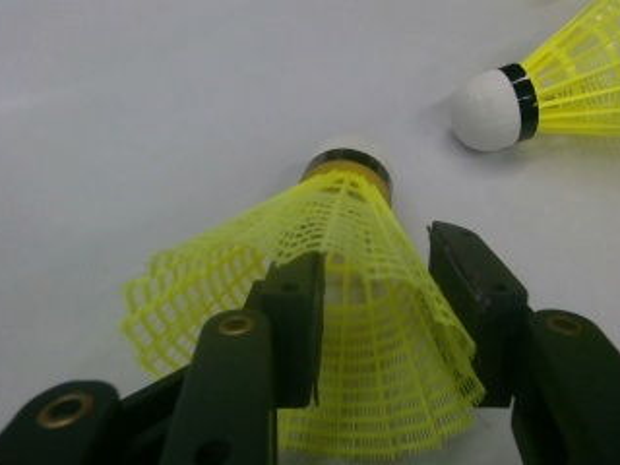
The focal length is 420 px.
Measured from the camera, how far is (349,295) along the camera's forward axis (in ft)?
0.317

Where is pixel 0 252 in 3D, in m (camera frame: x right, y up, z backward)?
(-0.088, -0.006, -0.125)

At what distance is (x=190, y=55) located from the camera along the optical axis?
180 millimetres

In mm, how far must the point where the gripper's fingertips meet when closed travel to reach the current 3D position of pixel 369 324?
24

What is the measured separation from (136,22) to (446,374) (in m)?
0.196

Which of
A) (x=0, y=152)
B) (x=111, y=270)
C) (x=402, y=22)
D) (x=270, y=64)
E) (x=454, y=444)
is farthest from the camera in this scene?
(x=402, y=22)

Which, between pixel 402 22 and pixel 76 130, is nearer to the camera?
pixel 76 130

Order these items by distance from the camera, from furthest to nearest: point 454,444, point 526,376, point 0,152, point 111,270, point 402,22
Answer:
point 402,22 → point 0,152 → point 111,270 → point 454,444 → point 526,376

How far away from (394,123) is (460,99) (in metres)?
0.027

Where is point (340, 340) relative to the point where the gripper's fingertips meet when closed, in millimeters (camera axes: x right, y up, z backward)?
(-9, -18, 13)

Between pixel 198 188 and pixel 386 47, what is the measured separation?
110mm

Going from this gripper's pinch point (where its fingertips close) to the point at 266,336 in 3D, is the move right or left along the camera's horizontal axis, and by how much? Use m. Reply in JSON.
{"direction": "left", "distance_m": 0.023}

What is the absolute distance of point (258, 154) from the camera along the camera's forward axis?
5.84 inches

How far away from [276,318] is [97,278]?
0.237 ft

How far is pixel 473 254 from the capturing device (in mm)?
81

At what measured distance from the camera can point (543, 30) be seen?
0.199 metres

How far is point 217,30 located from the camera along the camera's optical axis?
0.626 feet

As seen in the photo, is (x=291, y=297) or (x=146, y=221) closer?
(x=291, y=297)

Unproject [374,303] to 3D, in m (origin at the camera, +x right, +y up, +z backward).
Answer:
(0.015, -0.016, -0.095)

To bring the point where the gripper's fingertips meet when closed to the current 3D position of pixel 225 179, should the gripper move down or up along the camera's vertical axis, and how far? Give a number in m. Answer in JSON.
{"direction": "up", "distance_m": 0.025}

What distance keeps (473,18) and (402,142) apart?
0.101 meters

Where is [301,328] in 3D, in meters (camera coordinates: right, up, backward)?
(-0.001, -0.016, -0.072)

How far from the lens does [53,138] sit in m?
0.151

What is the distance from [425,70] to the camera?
178 millimetres

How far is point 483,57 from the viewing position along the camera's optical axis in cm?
18.5

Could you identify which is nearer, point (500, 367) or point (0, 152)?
point (500, 367)
